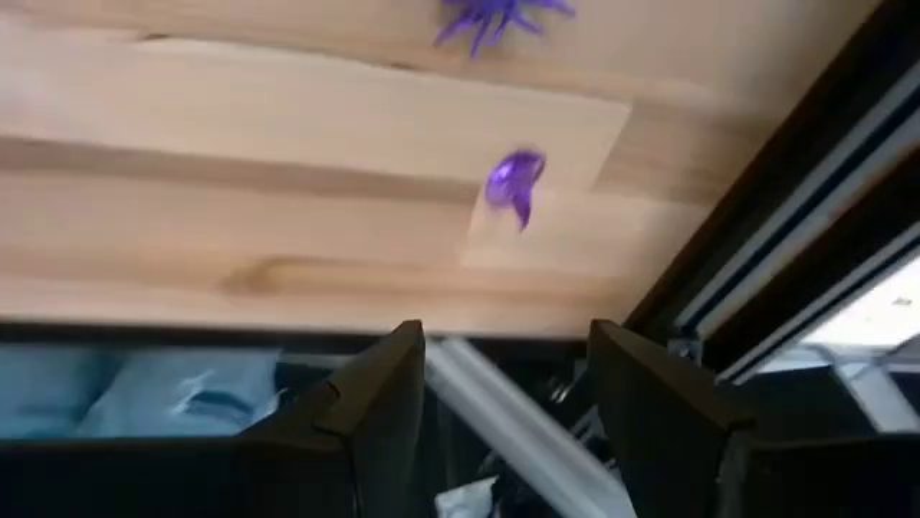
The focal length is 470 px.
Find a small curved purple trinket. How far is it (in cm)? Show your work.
Location: (515, 173)
Edge pixels: (489, 179), (530, 191)
Size in the image = sqrt((530 - 489)^2 + (191 - 179)^2) = 43 px
Physical size: about 1.4 cm
Depth = focal length * physical size / size in the image = 470 * 1.4 / 43 = 15.3 cm
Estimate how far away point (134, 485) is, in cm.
3.5
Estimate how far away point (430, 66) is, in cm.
11.8
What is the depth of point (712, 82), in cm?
12.5
